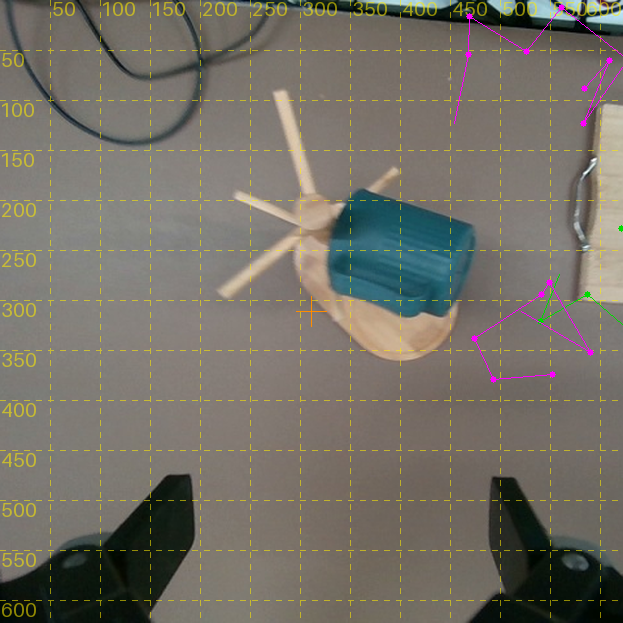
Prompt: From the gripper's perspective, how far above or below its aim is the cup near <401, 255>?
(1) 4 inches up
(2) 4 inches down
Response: (1) 4 inches up

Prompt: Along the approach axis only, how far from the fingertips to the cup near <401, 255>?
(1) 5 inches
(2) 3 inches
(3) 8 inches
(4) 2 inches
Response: (3) 8 inches

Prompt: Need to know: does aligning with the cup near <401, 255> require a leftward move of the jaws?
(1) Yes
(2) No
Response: (2) No

